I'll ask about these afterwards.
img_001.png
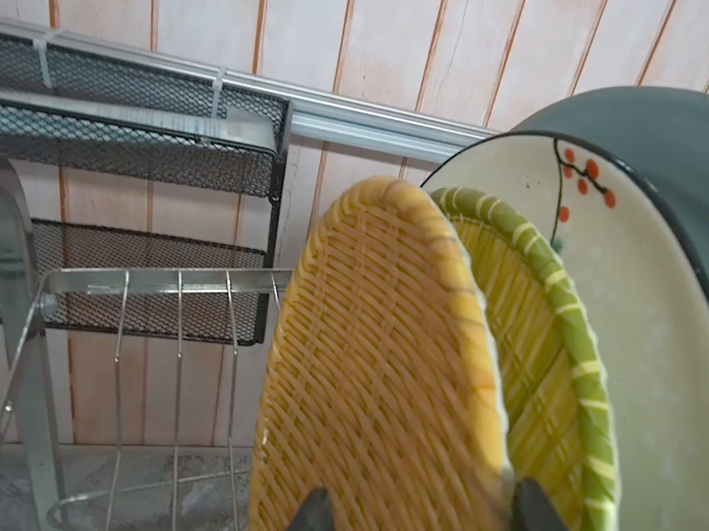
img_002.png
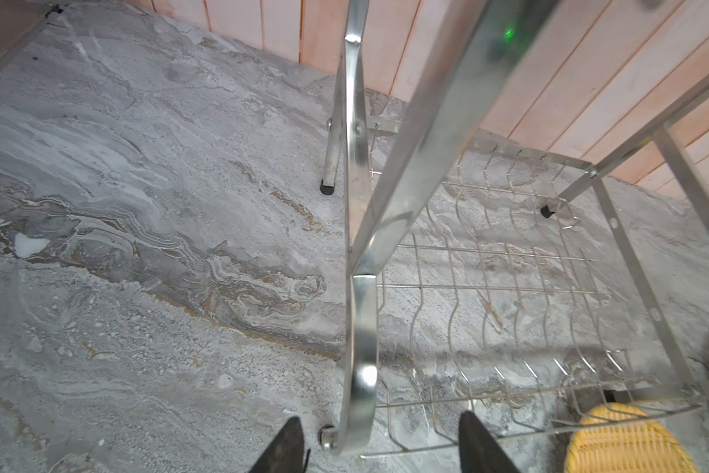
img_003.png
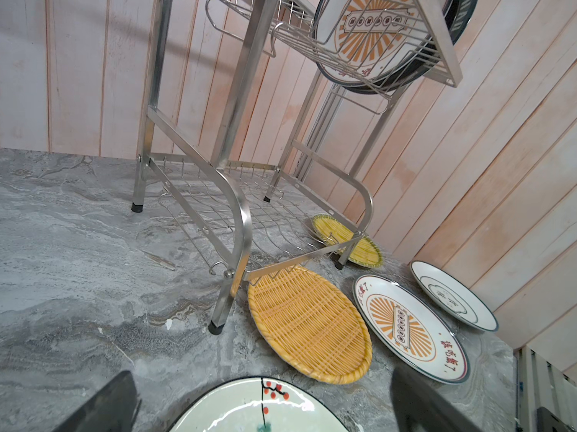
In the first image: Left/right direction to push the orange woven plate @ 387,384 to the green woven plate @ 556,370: right.
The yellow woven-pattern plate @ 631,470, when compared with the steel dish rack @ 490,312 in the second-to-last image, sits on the right.
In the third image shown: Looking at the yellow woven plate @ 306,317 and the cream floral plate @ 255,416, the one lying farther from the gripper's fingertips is the yellow woven plate.
